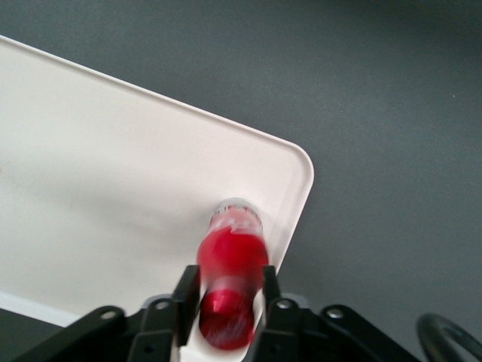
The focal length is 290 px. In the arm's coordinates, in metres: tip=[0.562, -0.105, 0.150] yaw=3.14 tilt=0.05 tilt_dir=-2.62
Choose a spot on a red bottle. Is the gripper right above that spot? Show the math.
Red bottle: at (232, 268)
Going straight down, the gripper lands at: (226, 281)
Offset right in the picture ≈ 0.003 m
Offset up in the picture ≈ 0.008 m
Picture right, in the arm's axes = (cos(yaw), sin(yaw)) = (cos(3.14), sin(3.14)) = (-1.000, 0.002)
Picture up, in the arm's axes = (-sin(yaw), cos(yaw)) = (-0.002, -1.000)
Move = offset right · picture right + offset up · picture up = 0.003 · (-1.000, 0.002) + 0.008 · (-0.002, -1.000) = (-0.003, -0.008) m
Target = tip + move = (0.562, -0.105) + (-0.003, -0.008) = (0.559, -0.113) m
Distance to move = √((-0.003)² + (-0.008)²) = 0.009 m
Lined up (within 0.02 m)? 0.009 < 0.02, so yes
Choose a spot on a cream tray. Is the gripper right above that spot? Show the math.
Cream tray: at (113, 167)
Going straight down, the gripper lands at: (226, 281)
Offset right in the picture ≈ -0.118 m
Offset up in the picture ≈ 0.056 m
Picture right, in the arm's axes = (cos(yaw), sin(yaw)) = (cos(3.14), sin(3.14)) = (-1.000, 0.002)
Picture up, in the arm's axes = (-sin(yaw), cos(yaw)) = (-0.002, -1.000)
Move = offset right · picture right + offset up · picture up = -0.118 · (-1.000, 0.002) + 0.056 · (-0.002, -1.000) = (0.118, -0.056) m
Target = tip + move = (0.562, -0.105) + (0.118, -0.056) = (0.680, -0.161) m
Distance to move = √(0.118² + (-0.056)²) = 0.131 m
Lined up (within 0.02 m)? 0.131 ≥ 0.02, so no
